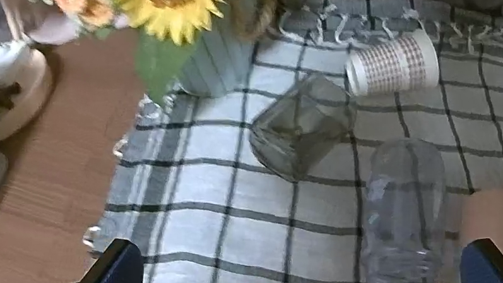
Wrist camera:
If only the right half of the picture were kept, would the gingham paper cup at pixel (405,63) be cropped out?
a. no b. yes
a
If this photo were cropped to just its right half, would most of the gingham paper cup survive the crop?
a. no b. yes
b
